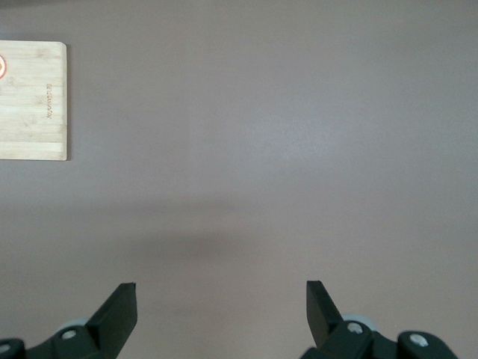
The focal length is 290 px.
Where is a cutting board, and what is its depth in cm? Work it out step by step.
Pixel: (32, 65)
Endpoints: (33, 42), (33, 159)
Apparent size = 159 − 42 = 117 px
Physical size ≈ 23.3 cm
Distance from the camera = focal length × physical size / apparent size = 290 × 23.3 / 117 = 57.8 cm
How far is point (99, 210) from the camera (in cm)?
60.0
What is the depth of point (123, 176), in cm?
59.6
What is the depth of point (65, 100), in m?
0.582
